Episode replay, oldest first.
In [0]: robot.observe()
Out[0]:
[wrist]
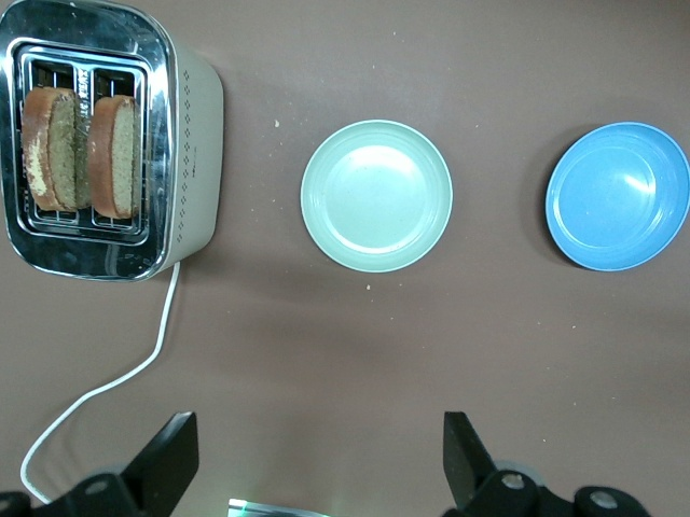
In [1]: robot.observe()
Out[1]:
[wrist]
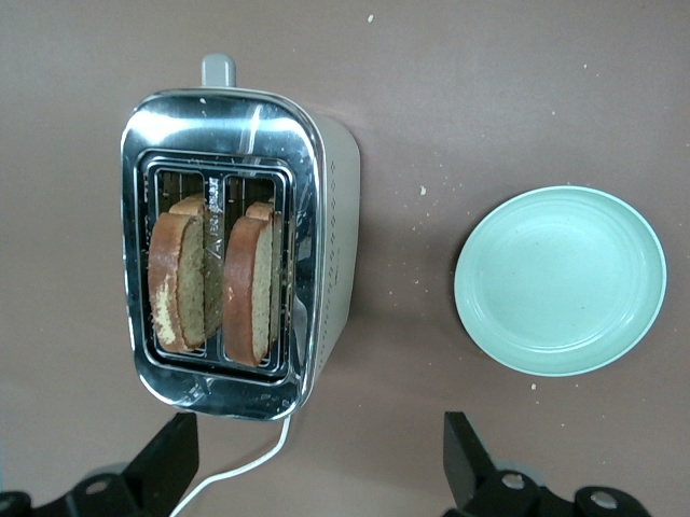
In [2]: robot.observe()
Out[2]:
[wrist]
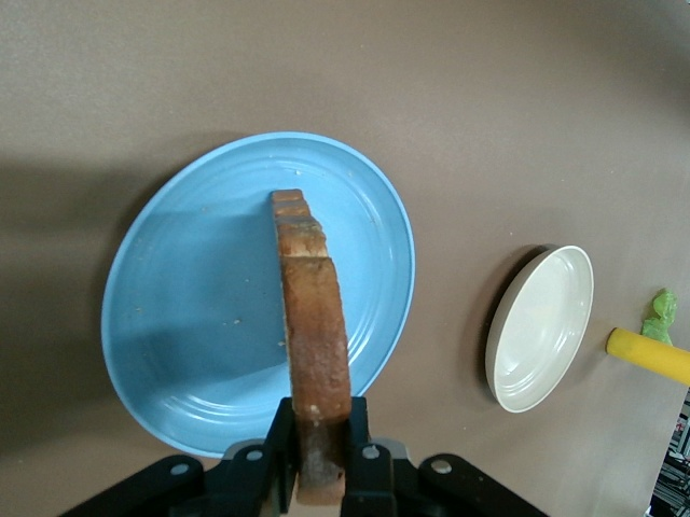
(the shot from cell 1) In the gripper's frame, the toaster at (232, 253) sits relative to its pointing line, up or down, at 60 mm up.
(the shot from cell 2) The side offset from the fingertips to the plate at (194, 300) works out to 74 mm left.
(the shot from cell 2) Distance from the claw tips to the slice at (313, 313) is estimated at 57 mm.
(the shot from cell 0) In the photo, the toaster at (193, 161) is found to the left of the gripper.
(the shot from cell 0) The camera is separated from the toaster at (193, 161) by 433 mm.
